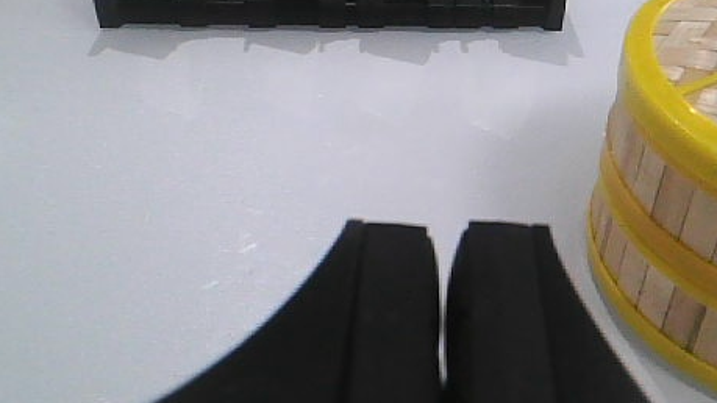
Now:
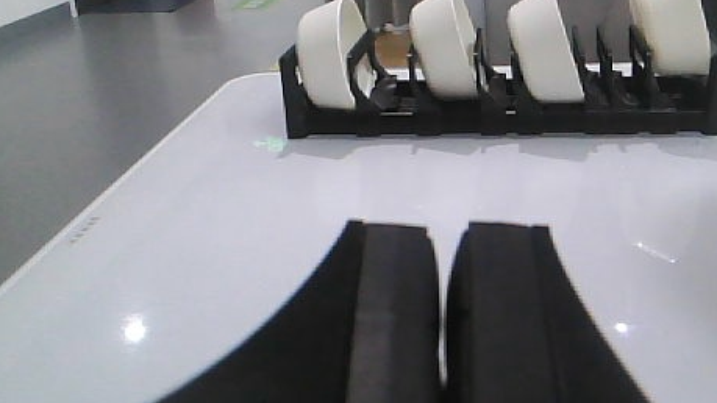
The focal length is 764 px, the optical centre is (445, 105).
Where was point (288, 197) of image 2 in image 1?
[101, 112]
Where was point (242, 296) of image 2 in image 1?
[52, 252]
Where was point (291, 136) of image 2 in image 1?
[103, 25]
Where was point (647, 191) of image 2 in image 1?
[483, 104]
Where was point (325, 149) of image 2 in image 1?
[145, 43]
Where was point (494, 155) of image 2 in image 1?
[332, 54]
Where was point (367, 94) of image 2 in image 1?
out of view
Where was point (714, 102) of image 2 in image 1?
out of view
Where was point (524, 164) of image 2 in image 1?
[363, 67]
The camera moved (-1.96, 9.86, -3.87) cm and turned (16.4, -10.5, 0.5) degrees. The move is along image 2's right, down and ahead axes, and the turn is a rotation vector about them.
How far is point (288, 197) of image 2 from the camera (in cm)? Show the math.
Same point in image 1: (101, 112)
Lens distortion: small
With the camera's turn undone = (101, 112) rotated by (-16.4, 10.5, -0.5) degrees = (249, 333)
Disparity in y = 333 − 197 = 136 px
Pixels from centre = 333 − 105 = 228 px
Depth = (focal length × move down − pixels from centre × move ahead) ÷ disparity = (764 × 9.86 − 228 × (-3.87)) ÷ 136 = (7533.04 − (-882.36)) ÷ 136 = 8415.4 ÷ 136 = 61.9 cm
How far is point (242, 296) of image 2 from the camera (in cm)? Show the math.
Same point in image 1: (52, 252)
Lens distortion: small
With the camera's turn undone = (52, 252) rotated by (-16.4, 10.5, -0.5) degrees = (189, 481)
Disparity in y = 481 − 296 = 185 px
Pixels from centre = 481 − 105 = 376 px
Depth = (focal length × move down − pixels from centre × move ahead) ÷ disparity = (764 × 9.86 − 376 × (-3.87)) ÷ 185 = (7533.04 − (-1455.12)) ÷ 185 = 8988.16 ÷ 185 = 48.6 cm
